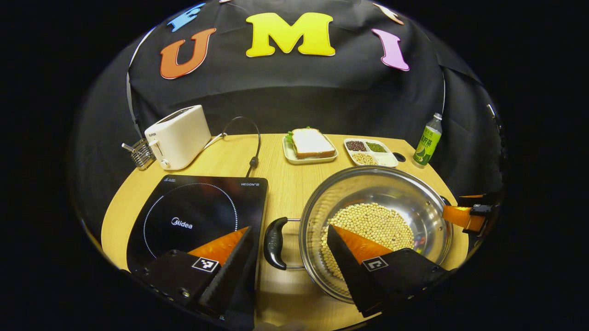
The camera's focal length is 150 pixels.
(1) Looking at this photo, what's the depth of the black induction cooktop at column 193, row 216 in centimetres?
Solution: ~18.0 centimetres
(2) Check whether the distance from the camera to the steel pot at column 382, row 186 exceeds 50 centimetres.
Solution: no
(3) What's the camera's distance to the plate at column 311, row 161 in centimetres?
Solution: ~36.2 centimetres
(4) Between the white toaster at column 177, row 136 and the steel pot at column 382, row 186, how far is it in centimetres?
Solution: ~49.6 centimetres
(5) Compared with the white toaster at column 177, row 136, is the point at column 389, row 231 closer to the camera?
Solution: yes
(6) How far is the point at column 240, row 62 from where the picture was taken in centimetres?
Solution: ~39.6 centimetres
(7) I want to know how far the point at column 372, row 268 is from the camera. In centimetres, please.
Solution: ~6.0 centimetres
